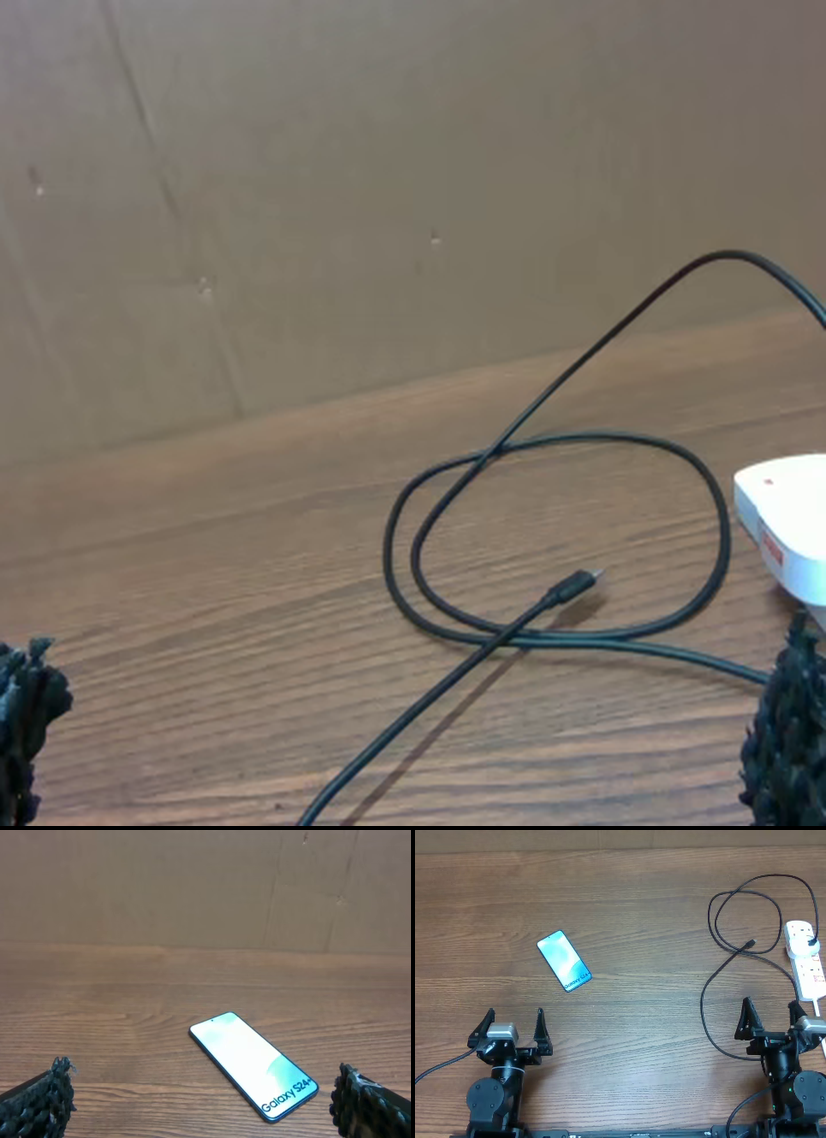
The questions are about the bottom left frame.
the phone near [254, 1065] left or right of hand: right
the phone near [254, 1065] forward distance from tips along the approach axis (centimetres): 17.1
